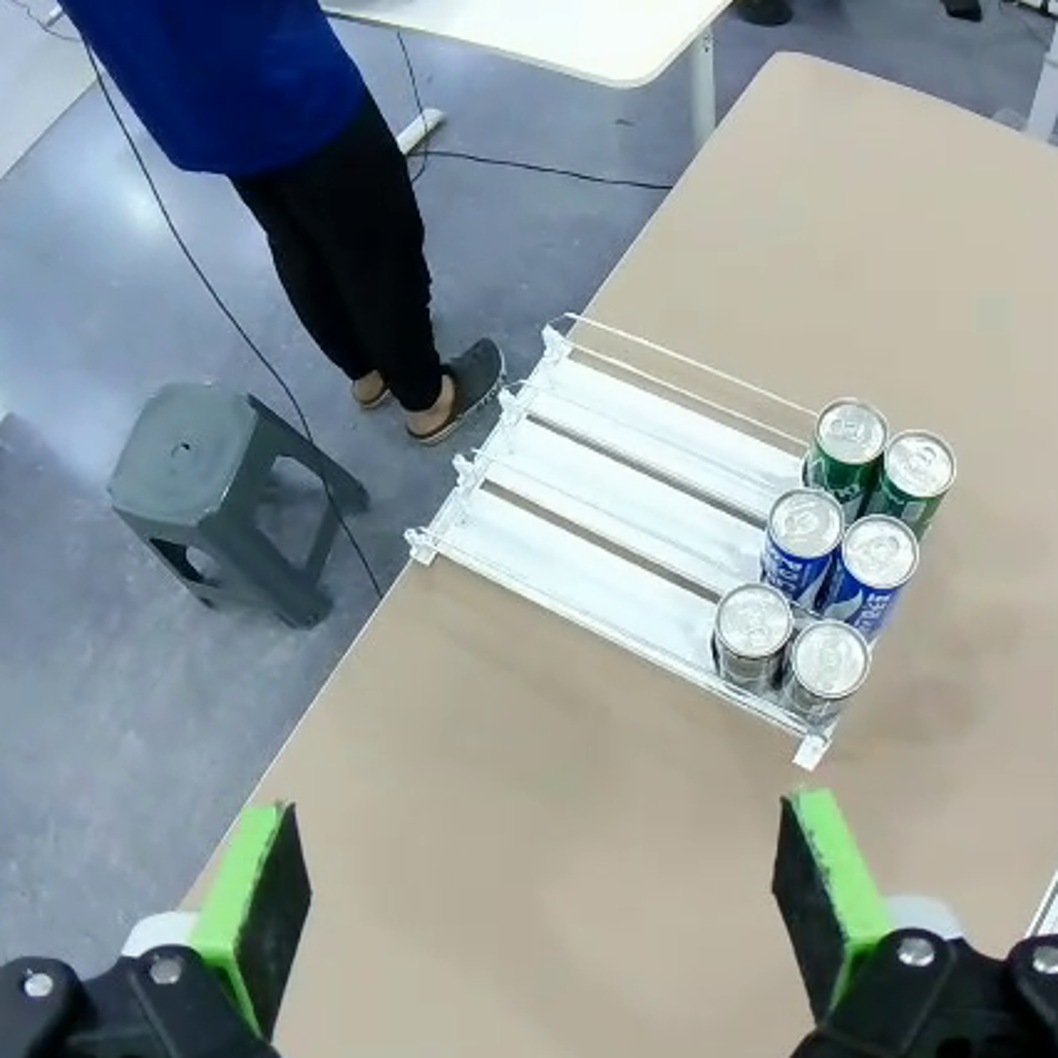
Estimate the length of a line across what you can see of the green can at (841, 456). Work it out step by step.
Real size ~ 4.5 cm
Edges: (812, 447), (874, 466)
Size in the image = sqrt((874 - 812)**2 + (466 - 447)**2) = 65 px
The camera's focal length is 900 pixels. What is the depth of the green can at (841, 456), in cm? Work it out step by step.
Depth = focal length * real size / size in the image = 900 * 4.5 / 65 = 62.3 cm
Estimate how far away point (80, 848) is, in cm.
159.3
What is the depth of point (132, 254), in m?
2.25
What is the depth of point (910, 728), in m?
0.65
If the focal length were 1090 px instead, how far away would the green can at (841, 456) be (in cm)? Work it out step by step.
Depth = focal length * real size / size in the image = 1090 * 4.5 / 65 = 75.5 cm
